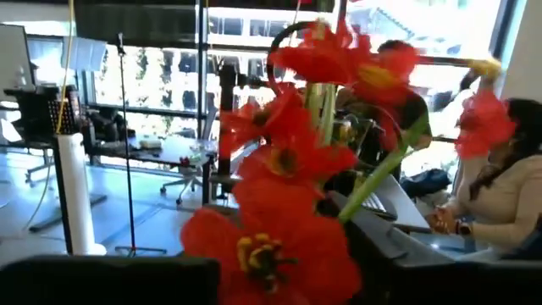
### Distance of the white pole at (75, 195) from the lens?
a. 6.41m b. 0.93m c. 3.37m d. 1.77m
d

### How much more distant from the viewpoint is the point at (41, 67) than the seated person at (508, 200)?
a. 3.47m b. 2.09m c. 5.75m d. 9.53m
b

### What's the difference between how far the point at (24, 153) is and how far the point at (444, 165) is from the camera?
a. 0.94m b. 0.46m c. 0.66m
c

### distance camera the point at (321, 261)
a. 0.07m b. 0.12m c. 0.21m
a

